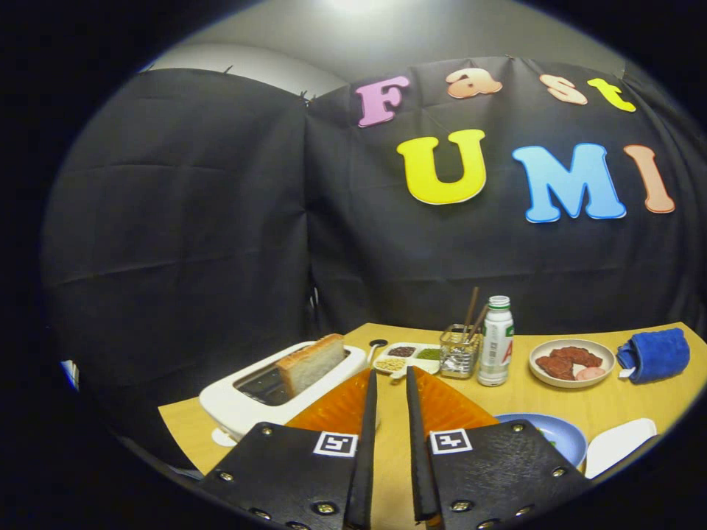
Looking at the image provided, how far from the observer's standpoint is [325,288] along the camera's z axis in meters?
1.047

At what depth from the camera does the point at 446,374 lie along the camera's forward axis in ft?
1.369

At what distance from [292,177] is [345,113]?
0.448m

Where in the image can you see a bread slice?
[312, 362]

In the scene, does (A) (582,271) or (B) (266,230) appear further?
(B) (266,230)

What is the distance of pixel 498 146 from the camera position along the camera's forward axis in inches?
23.86

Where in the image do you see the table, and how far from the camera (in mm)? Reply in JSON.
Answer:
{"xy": [543, 401], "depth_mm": 245}

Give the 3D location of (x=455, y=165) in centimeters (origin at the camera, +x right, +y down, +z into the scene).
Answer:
(33.2, -39.6, 70.4)

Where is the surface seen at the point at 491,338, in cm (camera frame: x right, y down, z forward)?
(23.3, 14.6, 34.7)

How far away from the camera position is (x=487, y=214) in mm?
655

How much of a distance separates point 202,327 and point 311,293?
52.0 cm

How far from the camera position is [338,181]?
3.195 feet

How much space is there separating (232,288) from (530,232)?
100.4cm

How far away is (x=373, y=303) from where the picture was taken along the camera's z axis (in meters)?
0.913

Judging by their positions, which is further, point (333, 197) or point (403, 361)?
point (333, 197)

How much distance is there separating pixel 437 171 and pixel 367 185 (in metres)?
0.279

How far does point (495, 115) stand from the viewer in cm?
59.1

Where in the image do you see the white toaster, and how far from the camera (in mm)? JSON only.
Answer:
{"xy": [241, 409], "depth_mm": 158}

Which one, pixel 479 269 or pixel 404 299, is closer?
pixel 479 269

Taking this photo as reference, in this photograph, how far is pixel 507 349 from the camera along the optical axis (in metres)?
0.335
